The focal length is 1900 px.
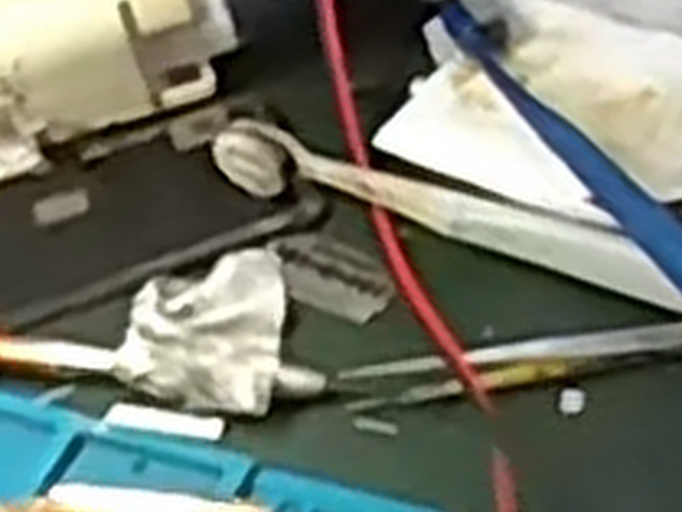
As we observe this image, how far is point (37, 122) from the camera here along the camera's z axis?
1.836 ft

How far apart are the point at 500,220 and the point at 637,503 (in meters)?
0.088

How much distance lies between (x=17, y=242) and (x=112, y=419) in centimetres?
7.9

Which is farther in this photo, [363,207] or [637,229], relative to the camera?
[363,207]

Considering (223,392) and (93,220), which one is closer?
(223,392)

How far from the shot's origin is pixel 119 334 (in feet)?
1.650

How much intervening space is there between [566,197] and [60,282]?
0.143 metres

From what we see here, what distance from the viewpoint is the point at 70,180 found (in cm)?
56.0

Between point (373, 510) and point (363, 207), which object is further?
point (363, 207)

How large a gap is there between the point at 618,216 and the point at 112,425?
0.462 feet

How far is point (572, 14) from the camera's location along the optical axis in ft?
1.873

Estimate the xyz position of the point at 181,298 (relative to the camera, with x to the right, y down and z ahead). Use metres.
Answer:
(-0.043, 0.011, 0.514)

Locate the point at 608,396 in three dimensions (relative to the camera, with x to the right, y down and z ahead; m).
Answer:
(0.067, 0.035, 0.477)

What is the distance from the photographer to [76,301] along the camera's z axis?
0.528 m

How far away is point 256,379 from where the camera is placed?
1.575 ft

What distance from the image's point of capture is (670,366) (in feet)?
1.563

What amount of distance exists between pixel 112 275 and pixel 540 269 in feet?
0.392

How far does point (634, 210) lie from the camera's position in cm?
48.8

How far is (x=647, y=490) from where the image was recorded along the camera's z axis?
463 millimetres

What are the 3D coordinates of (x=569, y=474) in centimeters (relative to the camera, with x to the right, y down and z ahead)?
(5.6, 5.4, 46.6)

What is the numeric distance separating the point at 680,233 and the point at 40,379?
0.561 ft
